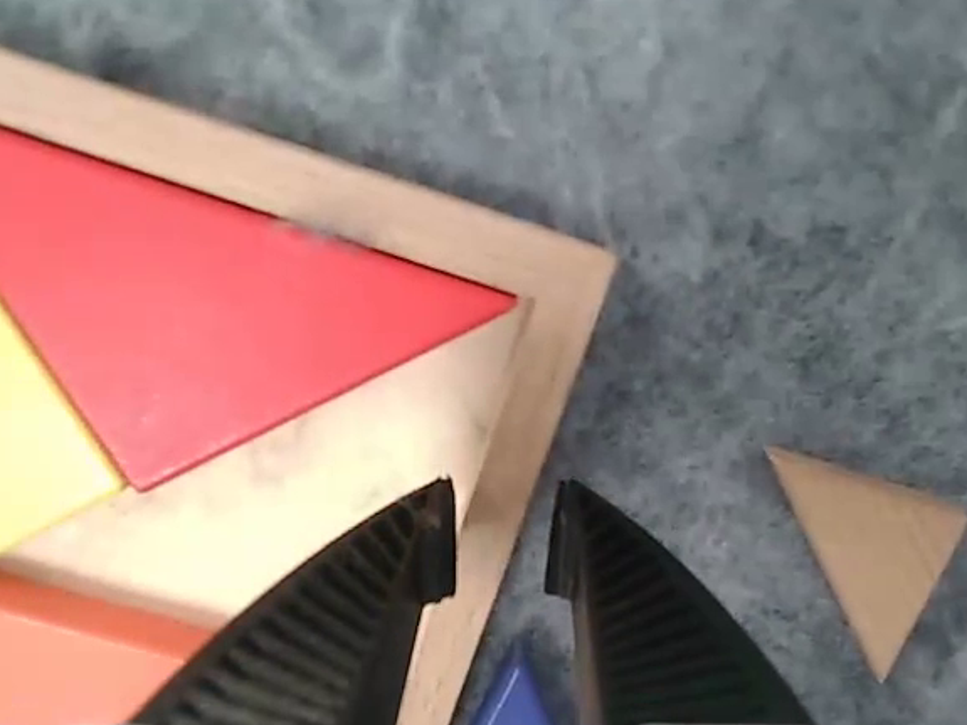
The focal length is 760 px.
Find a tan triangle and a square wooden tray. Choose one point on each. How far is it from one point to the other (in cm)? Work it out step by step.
Tan triangle: at (875, 552), depth ≈ 12.8 cm
Square wooden tray: at (545, 367), depth ≈ 12.1 cm
Offset in the image plane ≈ 6.4 cm
Depth offset = 12.8 - 12.1 = 0.7 cm
Distance = sqrt(offset in the image plane^2 + depth offset^2) = sqrt(6.4^2 + 0.7^2) = 6.4 cm
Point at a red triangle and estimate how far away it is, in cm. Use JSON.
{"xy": [209, 317], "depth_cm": 11.8}
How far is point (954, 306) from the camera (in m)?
0.125
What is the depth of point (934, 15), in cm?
11.3
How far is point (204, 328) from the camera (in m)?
0.118
